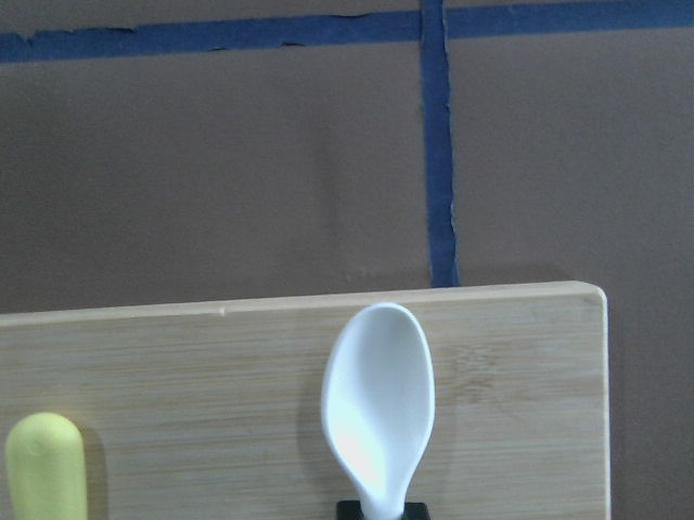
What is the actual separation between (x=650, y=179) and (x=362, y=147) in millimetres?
98

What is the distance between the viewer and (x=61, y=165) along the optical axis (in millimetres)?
167

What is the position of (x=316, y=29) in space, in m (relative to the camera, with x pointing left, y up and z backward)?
(0.010, 0.077, -0.166)

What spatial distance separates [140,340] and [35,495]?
5.4cm

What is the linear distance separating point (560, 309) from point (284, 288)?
8.8 cm

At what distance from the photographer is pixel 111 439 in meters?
0.16

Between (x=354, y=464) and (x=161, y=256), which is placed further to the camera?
(x=161, y=256)

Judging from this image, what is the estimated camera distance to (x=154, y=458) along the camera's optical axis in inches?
6.16

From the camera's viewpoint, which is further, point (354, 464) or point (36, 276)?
point (36, 276)

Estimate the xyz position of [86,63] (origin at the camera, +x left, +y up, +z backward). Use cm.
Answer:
(8.6, 6.6, -16.5)

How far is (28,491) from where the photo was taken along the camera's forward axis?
0.486ft

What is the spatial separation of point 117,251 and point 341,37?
10.3 cm

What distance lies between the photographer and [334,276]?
0.17 meters

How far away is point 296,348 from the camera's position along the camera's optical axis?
156mm

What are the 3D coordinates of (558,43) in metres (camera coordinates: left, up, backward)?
(-0.070, 0.073, -0.167)

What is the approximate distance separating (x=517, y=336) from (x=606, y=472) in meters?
0.05

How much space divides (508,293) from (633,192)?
59 mm

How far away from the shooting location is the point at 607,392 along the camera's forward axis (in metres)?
0.16

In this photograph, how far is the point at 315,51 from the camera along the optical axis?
166 mm

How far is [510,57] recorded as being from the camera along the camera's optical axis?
0.17 m
